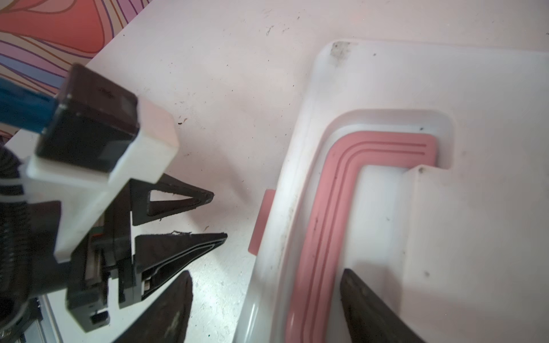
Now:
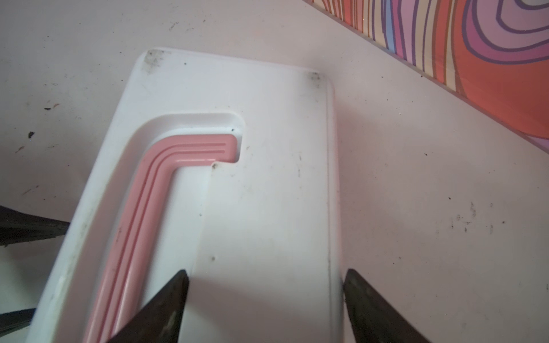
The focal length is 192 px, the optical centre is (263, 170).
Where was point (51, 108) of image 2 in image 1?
[182, 122]
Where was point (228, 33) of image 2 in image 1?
[325, 24]
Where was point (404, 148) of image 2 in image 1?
out of view
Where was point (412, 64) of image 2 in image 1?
out of view
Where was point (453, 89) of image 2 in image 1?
out of view
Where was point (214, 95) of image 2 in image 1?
[399, 88]
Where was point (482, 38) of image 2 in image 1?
out of view
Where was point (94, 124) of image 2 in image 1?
[216, 133]
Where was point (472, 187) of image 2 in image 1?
out of view
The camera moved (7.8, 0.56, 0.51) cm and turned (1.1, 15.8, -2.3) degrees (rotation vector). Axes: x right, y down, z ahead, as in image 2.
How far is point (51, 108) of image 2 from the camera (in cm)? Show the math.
In image 1: (182, 122)
Lens distortion: small
Corrected for the turn = (182, 122) rotated by (-1.1, -15.8, 2.3) degrees = (113, 113)
Shift in x = 113 - 51 = 62 px
Pixels from centre = 113 - 263 = -150 px
Depth = (focal length × move right - pixels from centre × move ahead) / shift = (192 × 7.8 - (-150) × 0.51) / 62 = (1497.6 - (-76.5)) / 62 = 1574.1 / 62 = 25.4 cm
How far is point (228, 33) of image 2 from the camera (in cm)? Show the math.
In image 1: (325, 24)
Lens distortion: small, but non-square pixels can throw off triangulation
Depth by eye ≈ 31.9 cm
